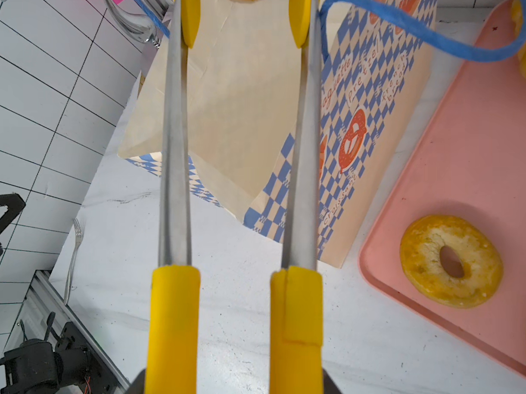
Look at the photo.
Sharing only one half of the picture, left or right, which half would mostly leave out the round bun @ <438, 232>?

Left

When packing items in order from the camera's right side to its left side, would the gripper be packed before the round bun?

No

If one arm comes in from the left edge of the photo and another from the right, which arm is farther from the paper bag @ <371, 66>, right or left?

Left

